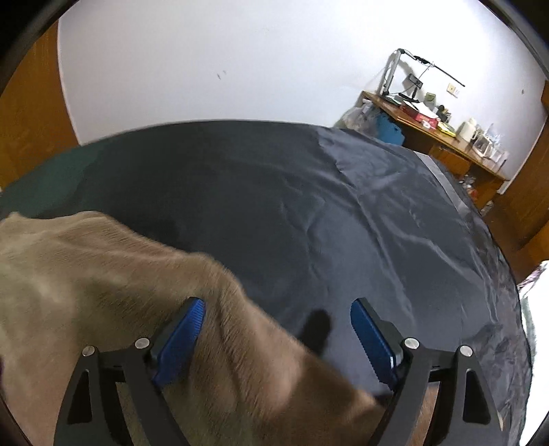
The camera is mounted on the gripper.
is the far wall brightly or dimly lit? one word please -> brightly
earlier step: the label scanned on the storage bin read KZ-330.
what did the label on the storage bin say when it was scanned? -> KZ-330
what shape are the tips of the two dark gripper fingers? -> rounded, tapering points
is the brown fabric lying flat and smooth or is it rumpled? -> it's rumpled, with raised folds in it.
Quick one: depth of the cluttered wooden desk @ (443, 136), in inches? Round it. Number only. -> 34
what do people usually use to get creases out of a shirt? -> an iron or a steamer
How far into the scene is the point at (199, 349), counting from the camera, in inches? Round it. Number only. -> 4
